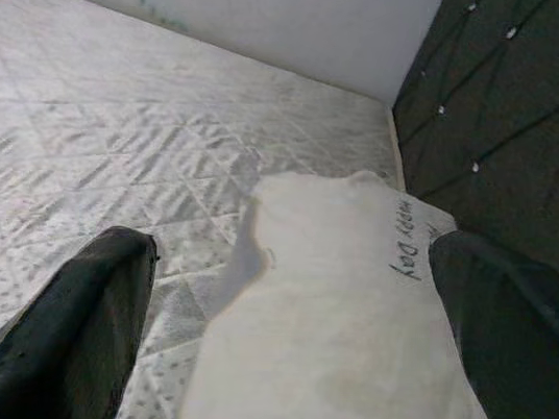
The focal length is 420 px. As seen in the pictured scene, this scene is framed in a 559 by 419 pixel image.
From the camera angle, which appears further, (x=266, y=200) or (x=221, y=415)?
(x=266, y=200)

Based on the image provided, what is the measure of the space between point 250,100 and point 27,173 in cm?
58.7

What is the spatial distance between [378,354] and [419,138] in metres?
0.721

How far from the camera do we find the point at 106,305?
0.228ft

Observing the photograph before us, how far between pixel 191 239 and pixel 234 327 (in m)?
0.272

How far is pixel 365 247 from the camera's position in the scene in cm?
44.4

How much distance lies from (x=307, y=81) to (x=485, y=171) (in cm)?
77.0

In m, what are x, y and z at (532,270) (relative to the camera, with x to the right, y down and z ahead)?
(0.044, 0.011, 0.076)

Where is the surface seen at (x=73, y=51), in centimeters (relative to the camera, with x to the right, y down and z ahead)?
(-50.4, -38.6, 102.4)

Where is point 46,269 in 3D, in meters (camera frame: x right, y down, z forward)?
(-0.291, 0.075, 0.516)

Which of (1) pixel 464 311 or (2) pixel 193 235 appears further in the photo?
(2) pixel 193 235

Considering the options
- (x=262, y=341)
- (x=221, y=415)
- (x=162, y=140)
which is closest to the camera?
(x=221, y=415)

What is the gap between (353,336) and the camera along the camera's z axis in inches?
13.87

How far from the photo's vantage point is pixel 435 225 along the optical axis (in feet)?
1.756

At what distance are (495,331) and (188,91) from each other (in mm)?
1033

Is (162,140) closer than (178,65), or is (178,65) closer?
(162,140)

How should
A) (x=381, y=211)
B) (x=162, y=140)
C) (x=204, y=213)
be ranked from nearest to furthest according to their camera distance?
(x=381, y=211) < (x=204, y=213) < (x=162, y=140)

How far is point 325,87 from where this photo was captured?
4.276 feet

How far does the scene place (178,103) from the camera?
0.961 meters

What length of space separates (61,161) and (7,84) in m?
0.282

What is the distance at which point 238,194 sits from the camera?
2.480 ft

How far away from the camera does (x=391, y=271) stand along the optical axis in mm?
418

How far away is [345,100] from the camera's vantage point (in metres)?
1.259
